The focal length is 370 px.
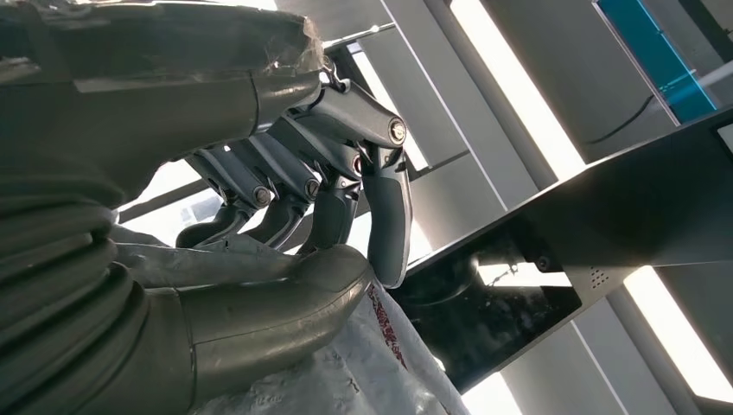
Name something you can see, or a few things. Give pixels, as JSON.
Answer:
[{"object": "white parcel", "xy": [362, 380]}]

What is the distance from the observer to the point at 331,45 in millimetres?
1842
